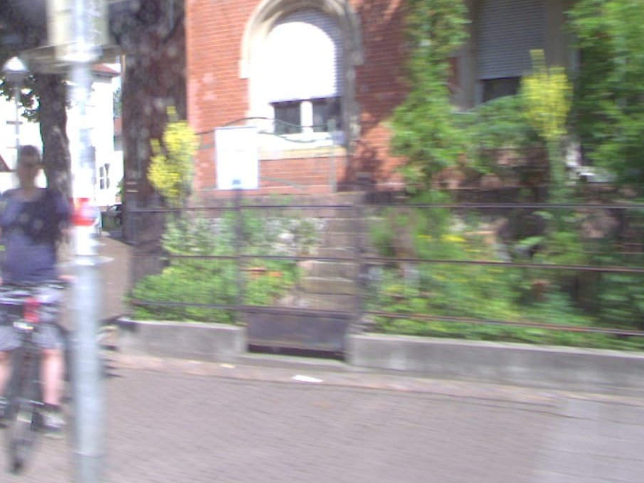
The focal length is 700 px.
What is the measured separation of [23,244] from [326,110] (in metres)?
8.24

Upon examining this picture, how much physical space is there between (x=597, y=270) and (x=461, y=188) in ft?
15.7

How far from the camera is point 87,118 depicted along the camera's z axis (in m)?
46.7

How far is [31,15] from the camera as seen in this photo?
313 cm

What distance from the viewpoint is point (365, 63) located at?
37.1 ft

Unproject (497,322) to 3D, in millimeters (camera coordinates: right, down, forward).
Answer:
(1334, 597, 5684)

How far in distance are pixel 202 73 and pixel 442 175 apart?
5.24 m

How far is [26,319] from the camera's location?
3952mm

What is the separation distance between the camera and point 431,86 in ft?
29.2

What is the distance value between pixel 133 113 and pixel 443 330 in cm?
2149

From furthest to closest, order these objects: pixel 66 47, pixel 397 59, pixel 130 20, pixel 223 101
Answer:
1. pixel 223 101
2. pixel 397 59
3. pixel 66 47
4. pixel 130 20

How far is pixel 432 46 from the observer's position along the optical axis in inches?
353

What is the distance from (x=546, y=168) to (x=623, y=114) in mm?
977

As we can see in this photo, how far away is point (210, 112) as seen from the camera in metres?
12.2

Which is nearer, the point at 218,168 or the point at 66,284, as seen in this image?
the point at 66,284

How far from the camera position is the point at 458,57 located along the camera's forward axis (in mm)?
11063

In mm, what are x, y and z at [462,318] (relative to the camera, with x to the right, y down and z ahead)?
(1017, 545, 5409)

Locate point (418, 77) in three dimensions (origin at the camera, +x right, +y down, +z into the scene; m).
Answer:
(1.22, -2.03, 9.18)

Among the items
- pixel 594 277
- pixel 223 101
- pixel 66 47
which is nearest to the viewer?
pixel 66 47

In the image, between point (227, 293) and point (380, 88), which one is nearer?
point (227, 293)

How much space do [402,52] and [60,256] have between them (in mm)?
7822

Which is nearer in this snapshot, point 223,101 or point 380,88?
point 380,88

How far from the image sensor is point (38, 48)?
130 inches
